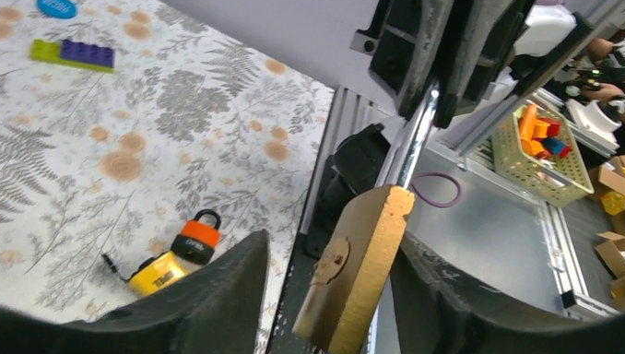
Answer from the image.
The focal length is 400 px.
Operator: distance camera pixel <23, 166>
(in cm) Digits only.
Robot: 45.1
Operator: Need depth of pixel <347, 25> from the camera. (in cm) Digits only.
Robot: 72.9
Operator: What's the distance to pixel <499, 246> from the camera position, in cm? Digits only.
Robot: 70.9
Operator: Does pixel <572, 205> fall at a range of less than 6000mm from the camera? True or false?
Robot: True
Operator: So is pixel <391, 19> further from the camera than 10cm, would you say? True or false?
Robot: True
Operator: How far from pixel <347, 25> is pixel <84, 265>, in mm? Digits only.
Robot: 569
